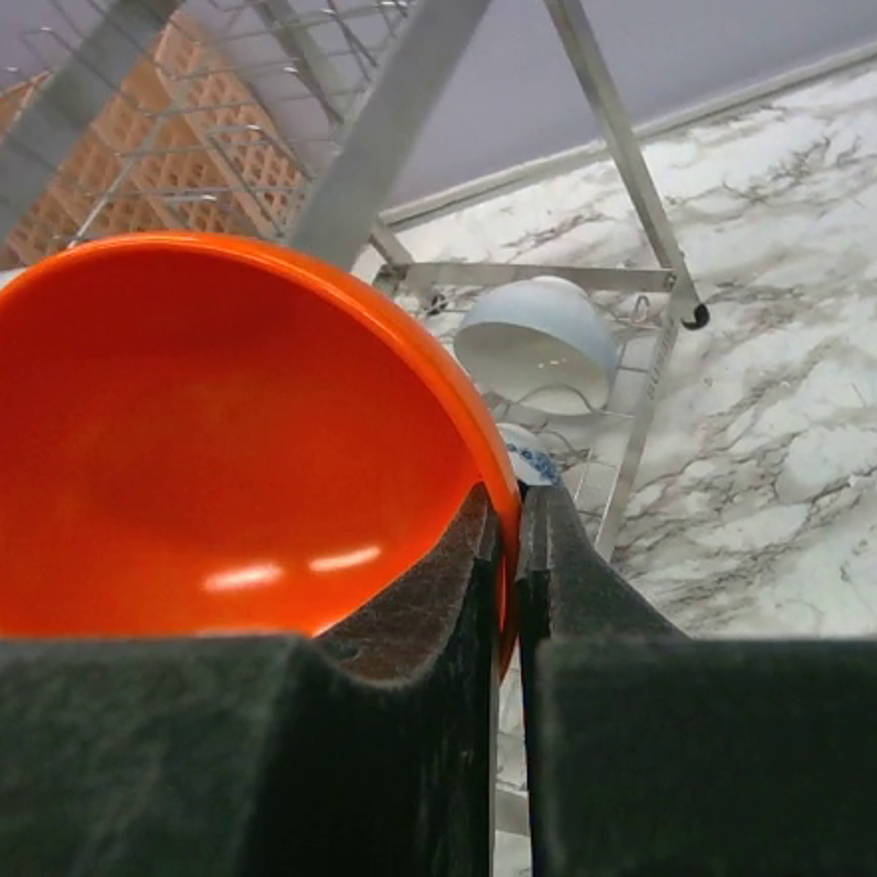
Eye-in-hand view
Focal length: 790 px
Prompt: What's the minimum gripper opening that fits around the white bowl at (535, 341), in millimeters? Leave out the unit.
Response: 108

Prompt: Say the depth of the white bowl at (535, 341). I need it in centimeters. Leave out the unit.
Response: 52.6

